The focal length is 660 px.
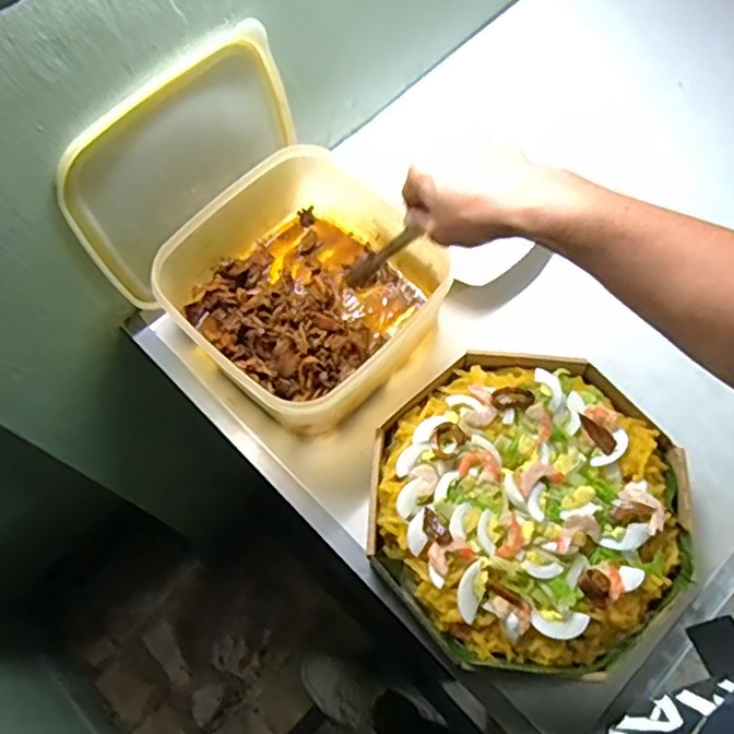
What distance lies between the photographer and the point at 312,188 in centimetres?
66.8

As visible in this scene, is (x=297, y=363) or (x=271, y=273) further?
(x=271, y=273)

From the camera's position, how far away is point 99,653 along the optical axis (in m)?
1.214

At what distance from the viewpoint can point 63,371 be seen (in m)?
0.641

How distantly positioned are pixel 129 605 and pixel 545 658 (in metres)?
1.015

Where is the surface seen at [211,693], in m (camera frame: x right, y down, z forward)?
(-0.278, 0.583, 1.187)

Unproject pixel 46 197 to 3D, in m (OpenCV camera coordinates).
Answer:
(-0.235, -0.124, 0.487)

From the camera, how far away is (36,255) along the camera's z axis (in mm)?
512

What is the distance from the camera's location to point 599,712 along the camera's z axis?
0.511 meters

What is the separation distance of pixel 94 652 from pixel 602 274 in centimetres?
118.7

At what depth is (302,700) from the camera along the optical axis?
1162 millimetres

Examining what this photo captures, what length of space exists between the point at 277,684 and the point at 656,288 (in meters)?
1.069

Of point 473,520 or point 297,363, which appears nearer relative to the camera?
point 473,520

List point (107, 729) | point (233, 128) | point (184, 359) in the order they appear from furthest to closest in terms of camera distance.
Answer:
point (107, 729) > point (184, 359) > point (233, 128)

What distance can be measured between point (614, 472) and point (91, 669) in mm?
1069

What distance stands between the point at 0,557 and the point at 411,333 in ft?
2.836

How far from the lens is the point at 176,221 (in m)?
0.595

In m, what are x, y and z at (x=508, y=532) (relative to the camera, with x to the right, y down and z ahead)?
(0.110, 0.128, 0.515)

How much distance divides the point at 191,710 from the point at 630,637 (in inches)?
36.75

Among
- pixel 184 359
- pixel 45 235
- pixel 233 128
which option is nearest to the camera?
pixel 45 235

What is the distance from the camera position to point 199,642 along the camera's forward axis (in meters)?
1.218

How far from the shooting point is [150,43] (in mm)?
471

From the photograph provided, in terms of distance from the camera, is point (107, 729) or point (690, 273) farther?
point (107, 729)
